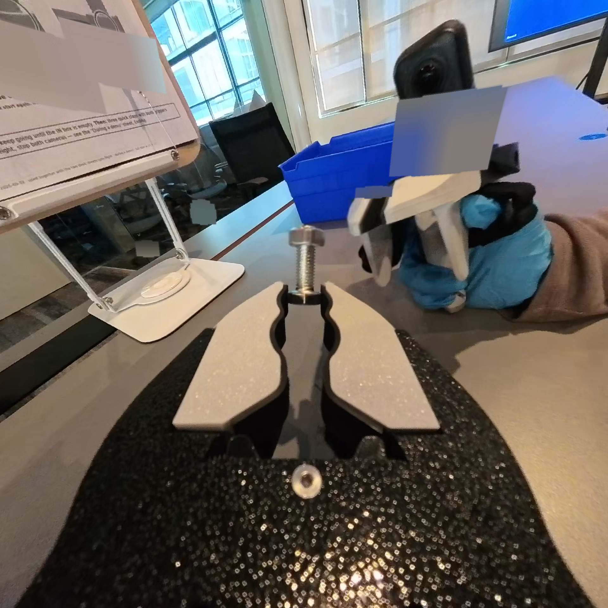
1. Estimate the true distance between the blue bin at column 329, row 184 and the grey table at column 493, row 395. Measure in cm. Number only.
35.0
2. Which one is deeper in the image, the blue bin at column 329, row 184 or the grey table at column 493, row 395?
blue bin
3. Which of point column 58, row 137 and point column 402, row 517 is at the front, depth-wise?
point column 402, row 517
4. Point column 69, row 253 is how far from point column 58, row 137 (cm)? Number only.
374.8
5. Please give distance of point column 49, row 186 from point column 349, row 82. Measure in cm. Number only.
443.7
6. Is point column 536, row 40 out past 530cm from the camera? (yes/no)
no
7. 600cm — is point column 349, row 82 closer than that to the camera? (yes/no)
yes
